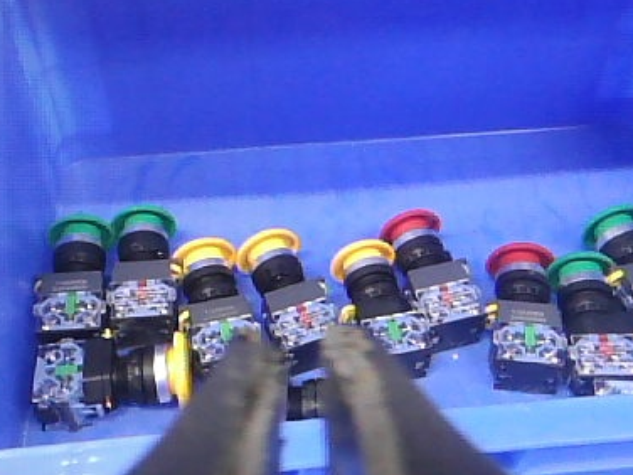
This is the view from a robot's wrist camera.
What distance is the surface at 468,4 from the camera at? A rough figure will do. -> around 49 centimetres
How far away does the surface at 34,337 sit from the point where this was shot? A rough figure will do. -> around 44 centimetres
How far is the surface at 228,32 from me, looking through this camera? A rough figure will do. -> around 49 centimetres
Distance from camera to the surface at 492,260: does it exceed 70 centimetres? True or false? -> false
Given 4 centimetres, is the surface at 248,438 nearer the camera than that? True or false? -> false
